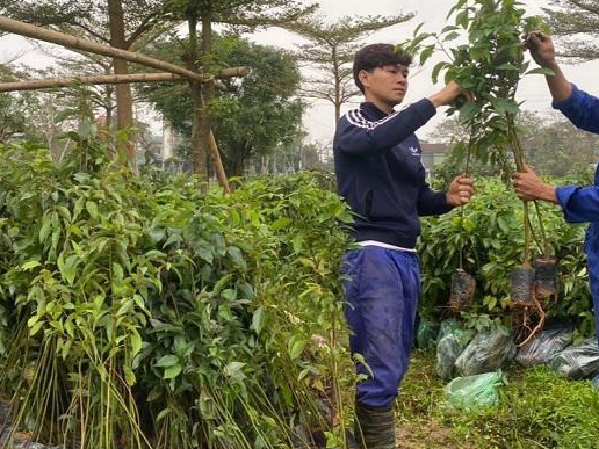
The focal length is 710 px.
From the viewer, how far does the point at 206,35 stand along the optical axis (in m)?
11.6

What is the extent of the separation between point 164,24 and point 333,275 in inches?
625

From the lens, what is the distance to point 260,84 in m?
22.3

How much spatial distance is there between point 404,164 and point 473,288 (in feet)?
2.73

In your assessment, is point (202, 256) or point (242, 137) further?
point (242, 137)

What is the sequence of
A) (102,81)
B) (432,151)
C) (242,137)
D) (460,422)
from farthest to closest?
(432,151)
(242,137)
(102,81)
(460,422)

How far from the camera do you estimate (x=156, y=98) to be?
22059mm

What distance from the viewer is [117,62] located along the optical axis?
13378 mm

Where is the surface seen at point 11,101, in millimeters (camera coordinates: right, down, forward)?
(-6604, -2819, 16734)

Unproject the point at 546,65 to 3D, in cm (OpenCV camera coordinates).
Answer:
(96, -62, 275)

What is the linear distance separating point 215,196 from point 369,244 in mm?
614

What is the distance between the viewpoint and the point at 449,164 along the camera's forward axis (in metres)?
2.82

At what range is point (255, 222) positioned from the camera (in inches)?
97.7

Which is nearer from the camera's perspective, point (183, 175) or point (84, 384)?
point (84, 384)

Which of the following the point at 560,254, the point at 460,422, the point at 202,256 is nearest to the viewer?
the point at 202,256

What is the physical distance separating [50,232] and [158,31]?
16750 millimetres

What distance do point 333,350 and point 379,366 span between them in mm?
281

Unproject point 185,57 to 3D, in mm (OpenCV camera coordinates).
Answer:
(-1807, -2648, 11452)

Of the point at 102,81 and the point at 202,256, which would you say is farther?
the point at 102,81

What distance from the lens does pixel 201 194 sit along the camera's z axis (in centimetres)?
286

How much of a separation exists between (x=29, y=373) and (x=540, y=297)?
6.74 feet

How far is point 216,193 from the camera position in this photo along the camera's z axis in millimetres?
2768

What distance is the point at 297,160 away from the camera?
4504 centimetres
